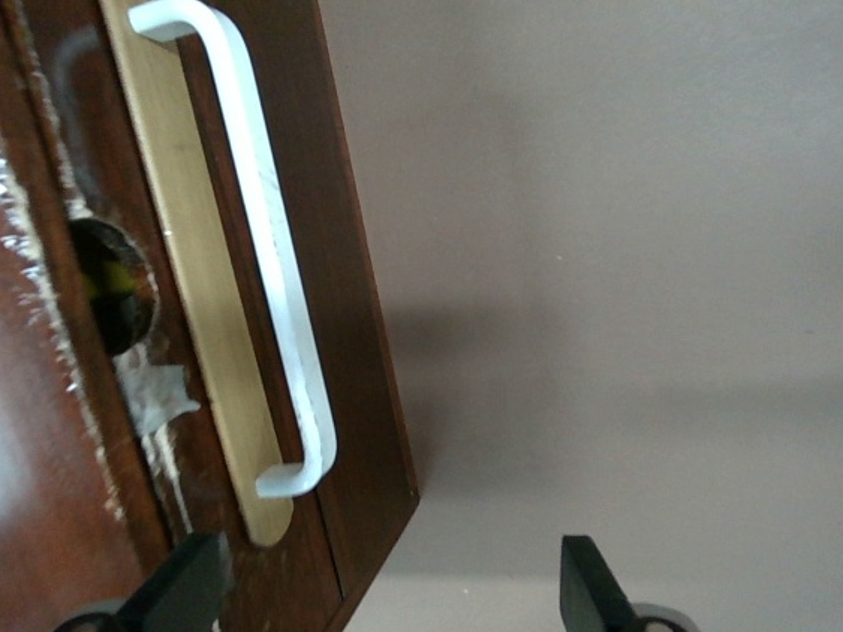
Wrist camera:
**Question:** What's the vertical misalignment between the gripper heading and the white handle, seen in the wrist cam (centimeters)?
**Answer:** up 15.9

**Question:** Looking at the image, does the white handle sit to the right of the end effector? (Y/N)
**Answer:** N

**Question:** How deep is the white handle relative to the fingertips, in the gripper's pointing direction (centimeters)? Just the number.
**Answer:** 2.0

